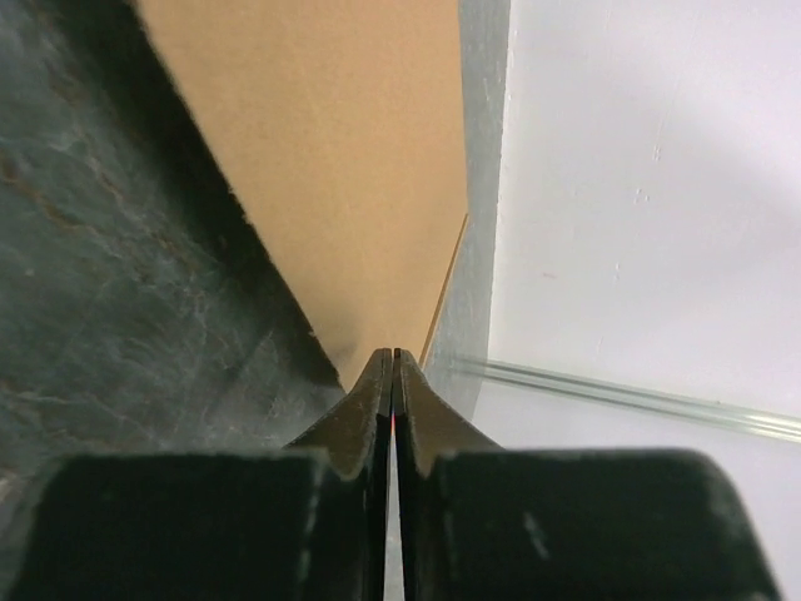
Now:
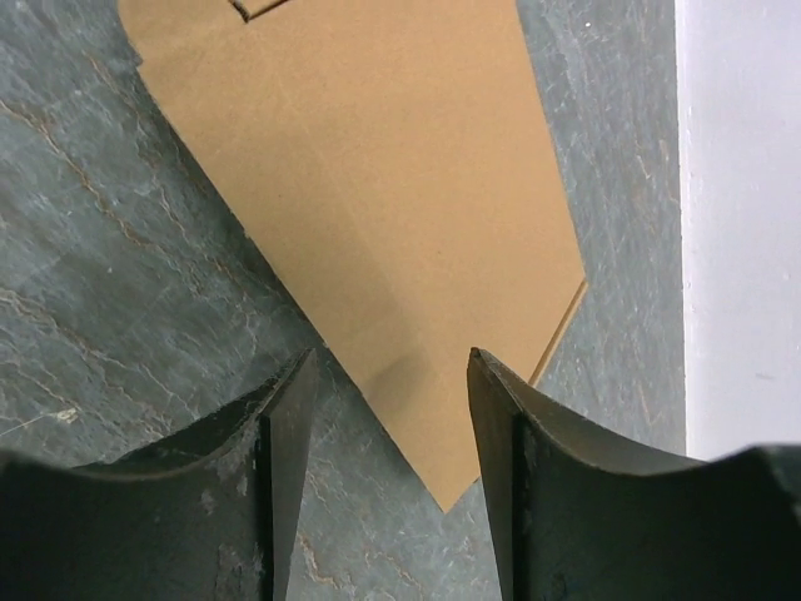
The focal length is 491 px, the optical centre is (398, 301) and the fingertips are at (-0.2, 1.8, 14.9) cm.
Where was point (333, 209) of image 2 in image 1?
[325, 172]
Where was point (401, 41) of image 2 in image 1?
out of view
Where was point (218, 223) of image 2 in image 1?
[158, 184]
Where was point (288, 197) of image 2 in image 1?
[289, 161]
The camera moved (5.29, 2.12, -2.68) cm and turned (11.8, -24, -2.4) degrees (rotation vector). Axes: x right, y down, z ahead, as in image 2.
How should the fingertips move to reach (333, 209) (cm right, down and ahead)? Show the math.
In image 1: (325, 172)
Lens distortion: small
Corrected for the turn = (325, 172) rotated by (-11.8, 24, 2.4) degrees = (538, 277)
Shift in x = 538 - 333 = 205 px
Pixels from centre = 538 - 398 = 140 px
Depth = (focal length * move right - pixels from centre * move ahead) / shift = (491 * 5.29 - 140 * (-2.68)) / 205 = (2597.39 - (-375.2)) / 205 = 2972.59 / 205 = 14.5 cm
Right of the camera = (x - centre x) * depth / focal length = (333 - 398) * 14.5 / 491 = -1.9 cm
Down from the camera = (y - centre y) * depth / focal length = (209 - 301) * 14.5 / 491 = -2.7 cm
From the fingertips = (right, down, depth) - fingertips = (-1.9, -2.7, 14.5) - (-0.2, 1.8, 14.9) = (-1.7, -4.5, -0.4) cm
Between the fingers? no
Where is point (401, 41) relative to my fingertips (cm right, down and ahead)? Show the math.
In image 1: out of view, so can't triangulate
Depth ≈ 15.9 cm
Right of the camera = (x - centre x) * depth / focal length = (401 - 398) * 15.9 / 491 = 0.1 cm
Down from the camera = (y - centre y) * depth / focal length = (41 - 301) * 15.9 / 491 = -8.4 cm
From the fingertips = (right, down, depth) - fingertips = (0.1, -8.4, 15.9) - (-0.2, 1.8, 14.9) = (0.3, -10.2, 1.0) cm
Between the fingers? no
